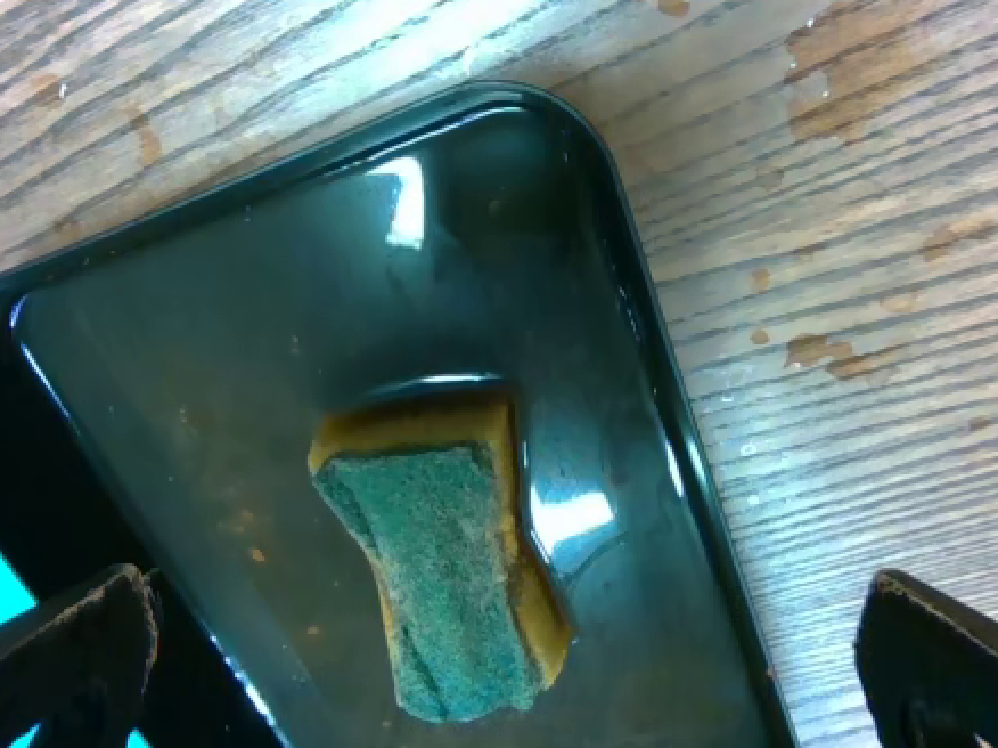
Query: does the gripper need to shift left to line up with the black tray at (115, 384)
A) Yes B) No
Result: A
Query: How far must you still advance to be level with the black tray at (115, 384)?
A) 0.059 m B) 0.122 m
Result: B
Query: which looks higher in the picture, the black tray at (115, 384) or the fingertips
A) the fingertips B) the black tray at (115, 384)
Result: B
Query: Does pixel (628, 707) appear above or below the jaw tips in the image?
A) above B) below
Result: B
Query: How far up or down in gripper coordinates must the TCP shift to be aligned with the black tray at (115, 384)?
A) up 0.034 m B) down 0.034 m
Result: B
